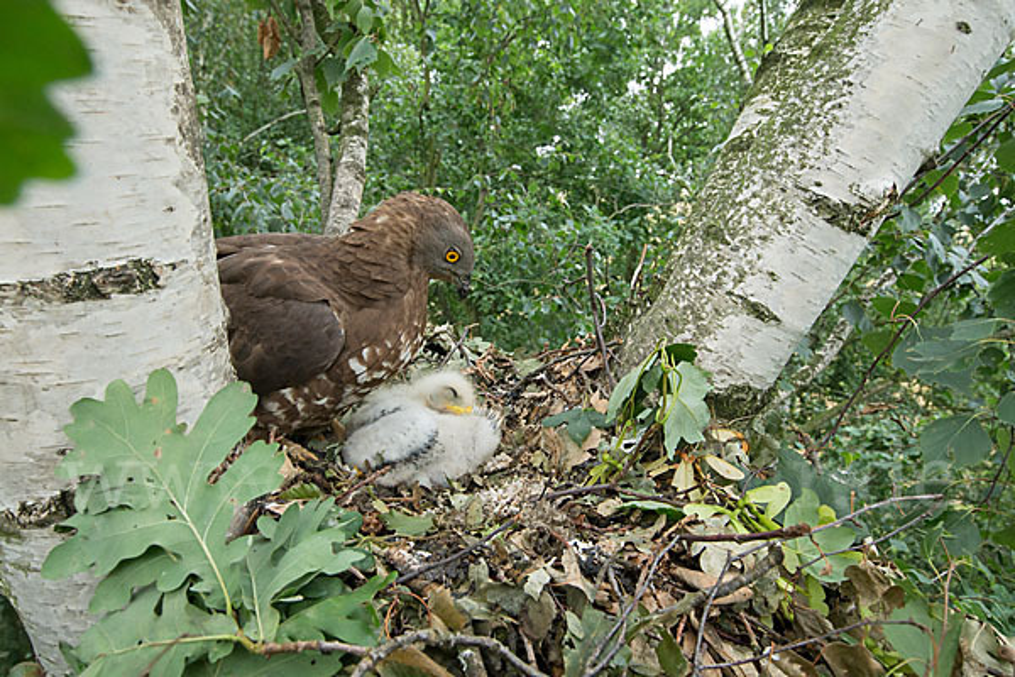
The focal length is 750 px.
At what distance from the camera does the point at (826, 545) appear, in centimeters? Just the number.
47.6
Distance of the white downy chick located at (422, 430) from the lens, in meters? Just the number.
0.730
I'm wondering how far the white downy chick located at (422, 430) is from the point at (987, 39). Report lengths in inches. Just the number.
22.4
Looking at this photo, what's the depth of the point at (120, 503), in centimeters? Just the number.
39.5
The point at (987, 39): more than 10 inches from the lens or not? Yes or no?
yes
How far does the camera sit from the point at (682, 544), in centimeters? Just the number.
50.3
